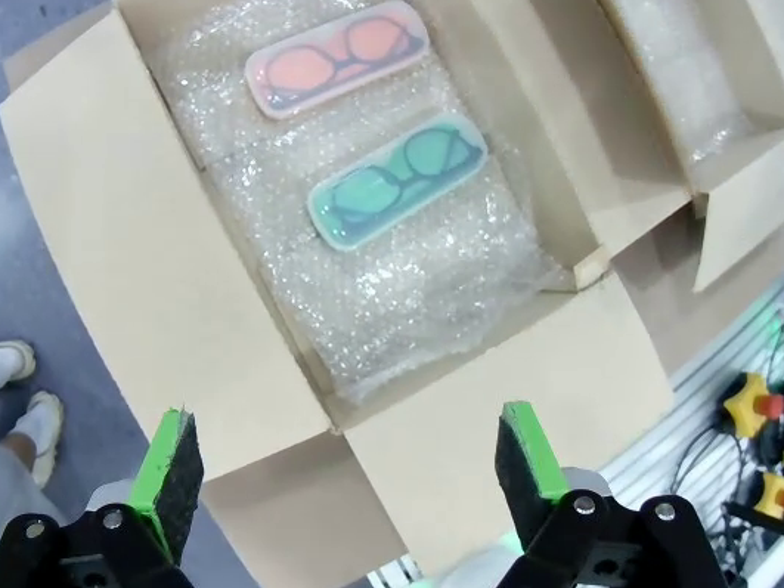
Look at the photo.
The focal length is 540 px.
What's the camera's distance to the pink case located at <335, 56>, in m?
The camera is separated from the pink case located at <335, 56> by 0.434 metres.

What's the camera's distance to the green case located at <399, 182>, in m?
The camera is separated from the green case located at <399, 182> by 0.429 metres.

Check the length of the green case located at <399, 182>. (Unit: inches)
Based on the photo, the length of the green case located at <399, 182> is estimated at 6.3 inches.

